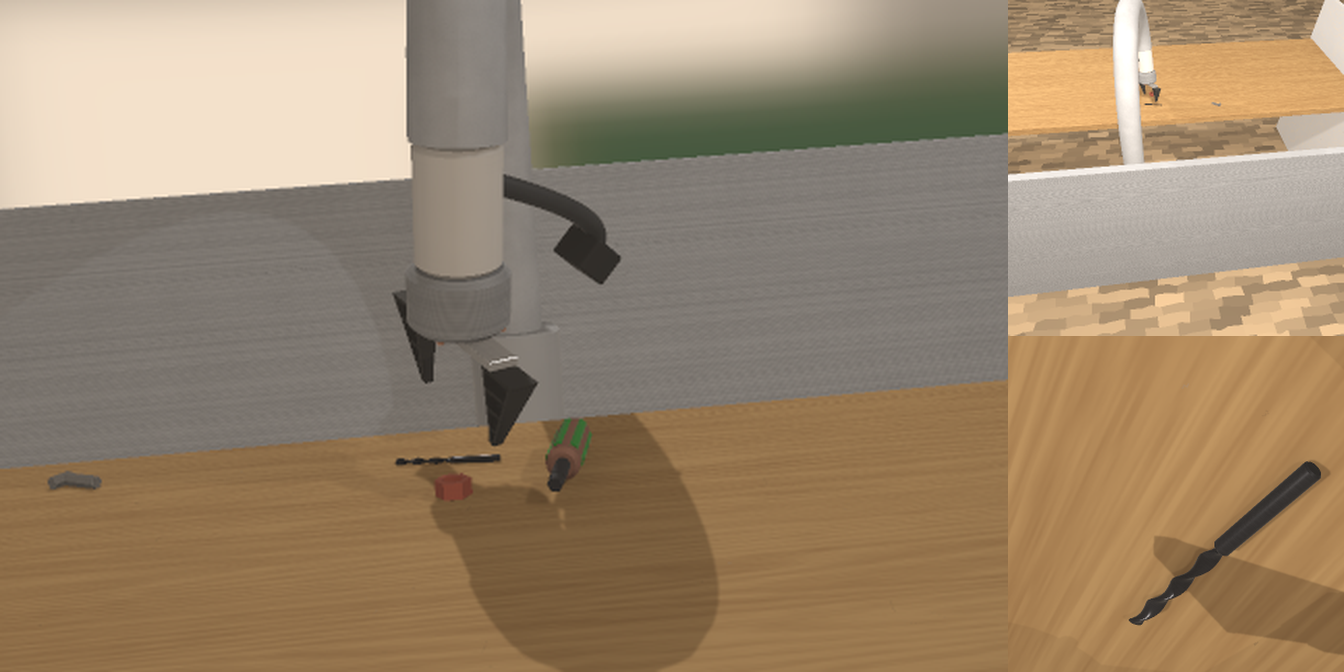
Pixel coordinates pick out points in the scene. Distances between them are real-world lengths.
The point at x=1017, y=623 and the point at x=1207, y=547 are 7.3 cm apart.
The distance from the camera to the point at x=1090, y=637 minus the distance to the point at x=1215, y=512 comes out to 3.7 cm.
The camera's distance to the point at x=1207, y=547 comes out to 15.1 cm.
The point at x=1017, y=623 is at a depth of 18.7 cm.
